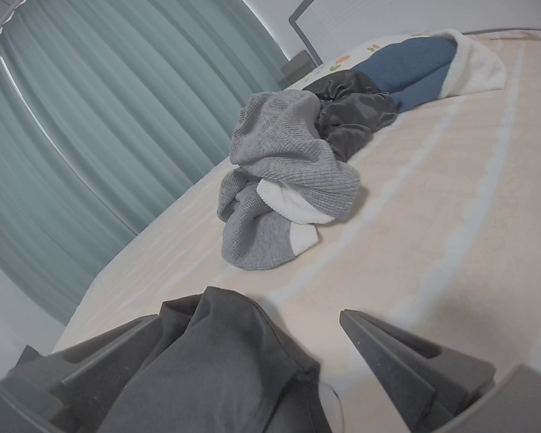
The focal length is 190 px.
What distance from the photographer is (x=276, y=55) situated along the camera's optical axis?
119.5 cm

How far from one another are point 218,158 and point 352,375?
4.589 feet

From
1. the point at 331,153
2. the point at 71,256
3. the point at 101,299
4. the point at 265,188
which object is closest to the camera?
the point at 331,153

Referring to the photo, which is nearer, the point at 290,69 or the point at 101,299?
the point at 101,299

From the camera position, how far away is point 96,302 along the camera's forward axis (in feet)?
1.61

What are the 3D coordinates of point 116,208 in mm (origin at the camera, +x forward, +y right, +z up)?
(1183, -1135, 61)

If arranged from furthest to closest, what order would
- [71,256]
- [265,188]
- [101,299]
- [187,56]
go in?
[71,256] → [187,56] → [101,299] → [265,188]

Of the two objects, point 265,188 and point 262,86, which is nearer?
point 265,188

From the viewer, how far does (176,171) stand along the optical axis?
49.27 inches

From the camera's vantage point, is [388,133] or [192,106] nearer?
[388,133]

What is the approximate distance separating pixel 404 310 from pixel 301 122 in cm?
19.2

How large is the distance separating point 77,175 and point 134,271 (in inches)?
48.21

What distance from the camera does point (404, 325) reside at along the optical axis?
0.09 metres

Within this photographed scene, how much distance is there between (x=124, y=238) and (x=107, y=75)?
121.0 cm

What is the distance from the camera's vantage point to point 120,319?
0.925 feet

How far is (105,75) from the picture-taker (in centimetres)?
82.4

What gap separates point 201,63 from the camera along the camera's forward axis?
104.6cm

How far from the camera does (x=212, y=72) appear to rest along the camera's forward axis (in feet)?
3.59

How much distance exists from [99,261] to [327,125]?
6.254ft

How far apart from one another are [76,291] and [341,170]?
2.37 m

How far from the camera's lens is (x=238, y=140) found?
0.26 meters

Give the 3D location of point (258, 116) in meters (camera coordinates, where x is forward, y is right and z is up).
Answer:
(0.239, -0.014, 0.131)

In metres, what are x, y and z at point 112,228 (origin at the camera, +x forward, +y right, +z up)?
(1.217, -1.223, -0.093)
